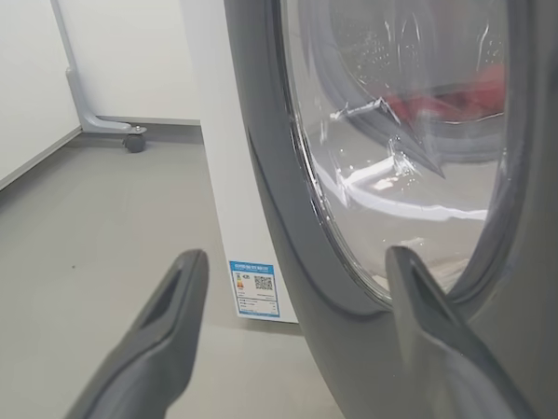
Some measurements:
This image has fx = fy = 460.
i need the depth for the point at (227, 173)
1: 1501 mm
2: 534 mm
3: 1064 mm
4: 754 mm
2
What distance separates the point at (56, 65) from the point at (6, 223)?
1: 398 mm
2: 223 mm
1
Report the depth value at the point at (73, 73).
1: 1133 mm
2: 577 mm
1
For the log: distance between the point at (80, 336) and the point at (73, 73)?
1: 723 mm
2: 332 mm
1
The point at (80, 336) is less than 400 mm from camera, true?
1: Yes
2: No
2
